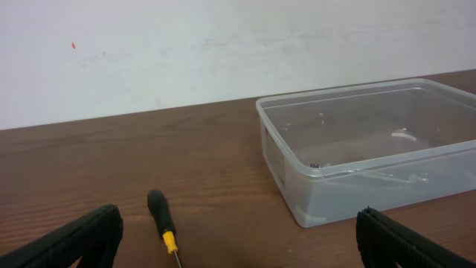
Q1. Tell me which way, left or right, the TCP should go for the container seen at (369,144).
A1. right

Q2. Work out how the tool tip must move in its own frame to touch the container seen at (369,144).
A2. right 8.9 inches, then down 5.1 inches, then forward 11.8 inches

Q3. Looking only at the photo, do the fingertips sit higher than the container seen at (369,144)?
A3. no

